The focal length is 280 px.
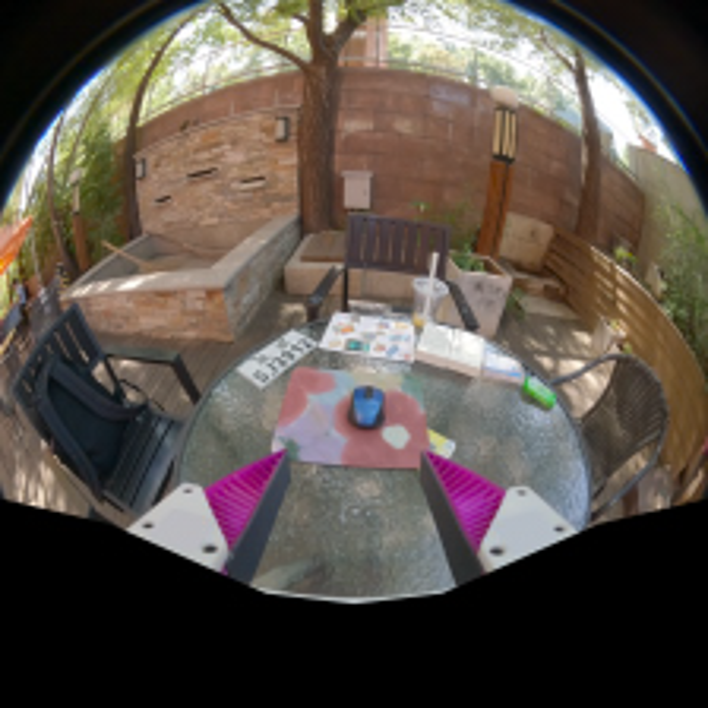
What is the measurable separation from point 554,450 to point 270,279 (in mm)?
2354

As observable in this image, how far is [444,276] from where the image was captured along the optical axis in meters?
1.191

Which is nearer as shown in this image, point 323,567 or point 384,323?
point 323,567

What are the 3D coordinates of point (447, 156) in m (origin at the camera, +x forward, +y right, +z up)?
(2.480, 1.084, 2.298)

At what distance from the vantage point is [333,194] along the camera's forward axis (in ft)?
9.540

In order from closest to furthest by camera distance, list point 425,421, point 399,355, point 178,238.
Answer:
point 425,421
point 399,355
point 178,238

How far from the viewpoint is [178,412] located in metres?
1.267

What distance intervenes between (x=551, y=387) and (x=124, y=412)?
49.89 inches

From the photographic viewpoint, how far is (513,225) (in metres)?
2.711

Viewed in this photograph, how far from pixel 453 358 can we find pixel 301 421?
1.093 ft

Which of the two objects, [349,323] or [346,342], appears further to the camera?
[349,323]

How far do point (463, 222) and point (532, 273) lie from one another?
43.44 inches

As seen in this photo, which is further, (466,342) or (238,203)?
(238,203)

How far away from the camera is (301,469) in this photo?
15.36 inches

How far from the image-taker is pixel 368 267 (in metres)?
1.259

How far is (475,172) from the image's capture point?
2548 mm

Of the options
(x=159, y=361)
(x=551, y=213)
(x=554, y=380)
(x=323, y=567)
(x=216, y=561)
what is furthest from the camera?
(x=551, y=213)

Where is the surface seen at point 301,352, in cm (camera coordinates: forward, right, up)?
(59.2, -11.4, 0.2)

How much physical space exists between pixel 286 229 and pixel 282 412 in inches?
98.23

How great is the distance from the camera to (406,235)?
3.806 feet

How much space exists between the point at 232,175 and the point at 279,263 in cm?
148.1

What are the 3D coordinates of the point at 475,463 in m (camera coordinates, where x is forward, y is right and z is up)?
(0.402, 0.201, -0.182)

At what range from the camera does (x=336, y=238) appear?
2.734m
